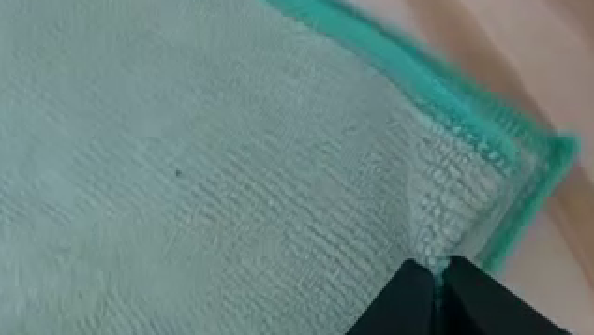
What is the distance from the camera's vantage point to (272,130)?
0.139m

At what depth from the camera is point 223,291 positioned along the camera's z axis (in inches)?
5.55

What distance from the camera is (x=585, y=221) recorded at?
12.5 centimetres

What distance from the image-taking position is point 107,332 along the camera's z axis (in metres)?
0.148

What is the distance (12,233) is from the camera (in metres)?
0.156

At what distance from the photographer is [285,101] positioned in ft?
0.453

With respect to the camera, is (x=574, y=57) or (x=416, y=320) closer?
(x=416, y=320)

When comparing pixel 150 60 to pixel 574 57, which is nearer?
pixel 574 57

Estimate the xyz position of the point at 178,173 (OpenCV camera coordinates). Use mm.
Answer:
(-27, 1, 145)

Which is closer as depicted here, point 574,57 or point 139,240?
point 574,57

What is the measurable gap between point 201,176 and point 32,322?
5.5cm

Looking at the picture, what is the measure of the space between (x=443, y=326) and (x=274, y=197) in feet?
0.195

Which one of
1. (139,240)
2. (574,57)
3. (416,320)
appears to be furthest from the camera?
(139,240)

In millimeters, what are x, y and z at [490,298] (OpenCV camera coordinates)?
(27, 19, 83)

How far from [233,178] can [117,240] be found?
3.2 centimetres

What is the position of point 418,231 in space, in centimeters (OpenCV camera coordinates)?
(2.6, 1.4, 12.7)

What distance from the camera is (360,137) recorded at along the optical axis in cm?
13.2

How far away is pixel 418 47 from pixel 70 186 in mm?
88

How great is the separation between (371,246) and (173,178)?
0.049 meters

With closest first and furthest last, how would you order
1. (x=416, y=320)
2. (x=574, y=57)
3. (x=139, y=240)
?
(x=416, y=320), (x=574, y=57), (x=139, y=240)

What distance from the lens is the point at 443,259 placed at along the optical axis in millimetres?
125

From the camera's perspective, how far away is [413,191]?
0.419 feet

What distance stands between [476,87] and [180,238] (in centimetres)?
7.5
